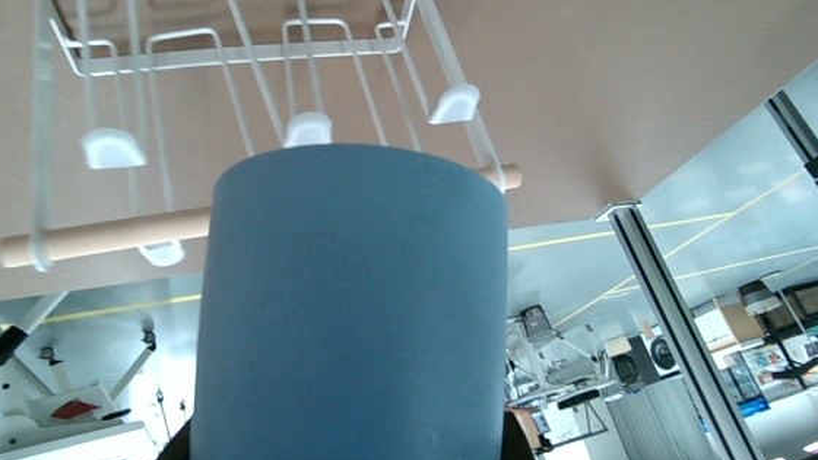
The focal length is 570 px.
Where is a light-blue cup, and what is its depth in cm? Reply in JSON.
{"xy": [352, 340], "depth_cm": 10.7}
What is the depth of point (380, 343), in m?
0.11
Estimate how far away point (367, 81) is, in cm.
47.2
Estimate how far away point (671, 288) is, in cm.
92.2
